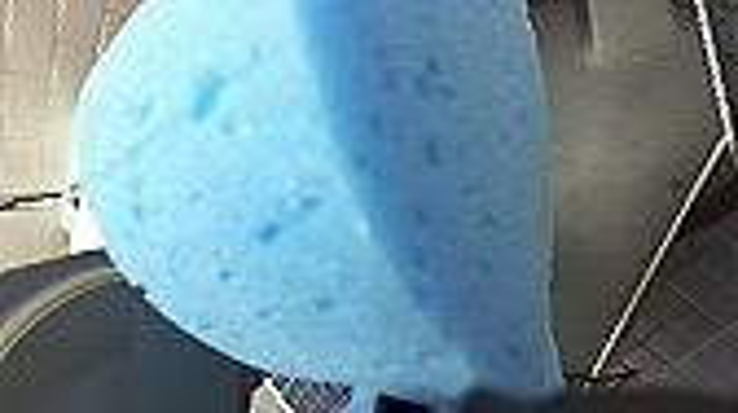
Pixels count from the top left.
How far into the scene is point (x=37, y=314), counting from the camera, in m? 0.132 meters
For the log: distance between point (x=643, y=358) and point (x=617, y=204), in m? 0.475 meters
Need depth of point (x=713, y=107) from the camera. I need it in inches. 13.7 inches
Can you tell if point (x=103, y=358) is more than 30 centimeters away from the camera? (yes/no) no
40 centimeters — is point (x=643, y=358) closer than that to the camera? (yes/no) no
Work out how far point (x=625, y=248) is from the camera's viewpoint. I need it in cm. 39.1 centimeters
